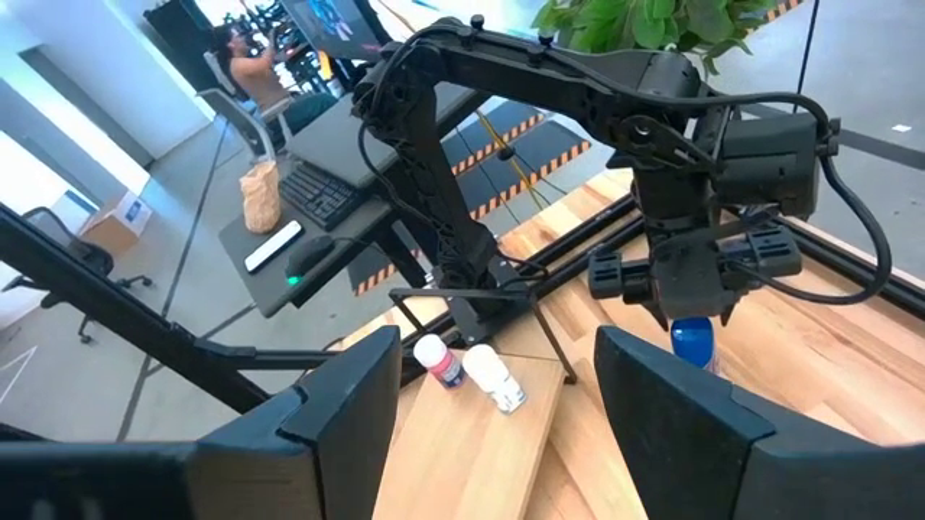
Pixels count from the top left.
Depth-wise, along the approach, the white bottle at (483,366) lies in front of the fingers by 353 millimeters.
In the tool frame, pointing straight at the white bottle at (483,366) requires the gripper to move down.
